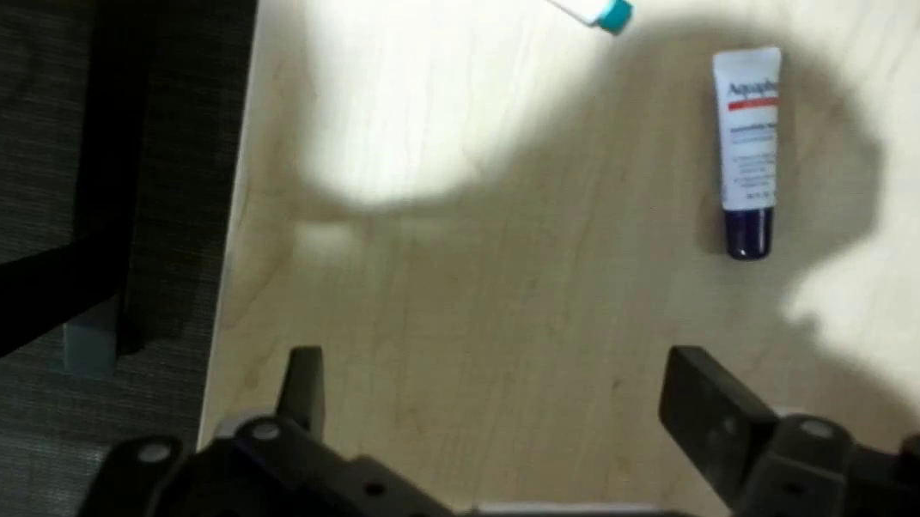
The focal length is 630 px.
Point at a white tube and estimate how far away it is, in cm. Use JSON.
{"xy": [747, 69], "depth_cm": 25.2}
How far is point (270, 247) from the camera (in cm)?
27.4
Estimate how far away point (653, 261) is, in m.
0.279
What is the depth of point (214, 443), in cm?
12.0
